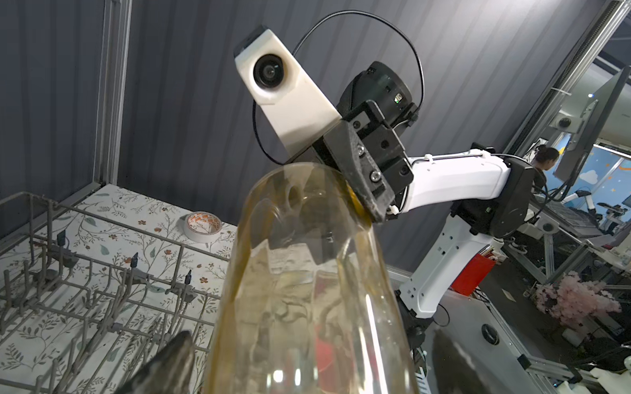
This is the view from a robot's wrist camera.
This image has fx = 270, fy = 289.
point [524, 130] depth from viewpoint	715 millimeters
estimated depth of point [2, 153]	439 millimeters
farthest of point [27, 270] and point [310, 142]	point [27, 270]
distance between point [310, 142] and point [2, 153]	571 millimeters
